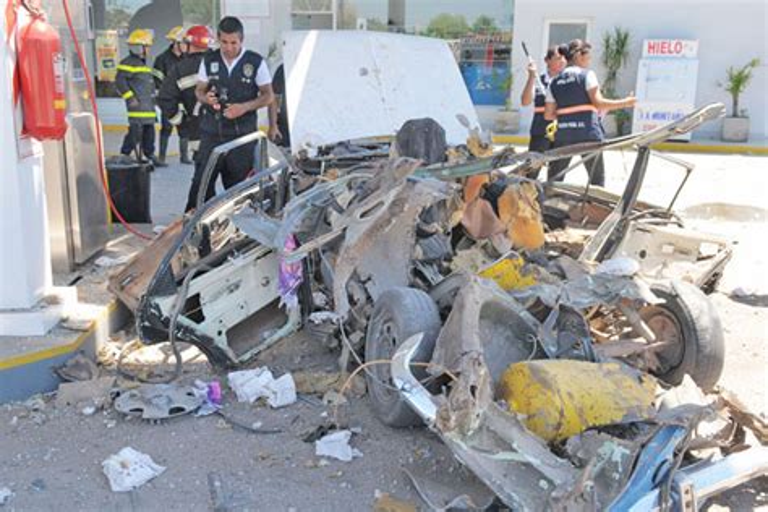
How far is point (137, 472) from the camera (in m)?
3.47
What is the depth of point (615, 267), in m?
3.74
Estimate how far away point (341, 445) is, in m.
3.69
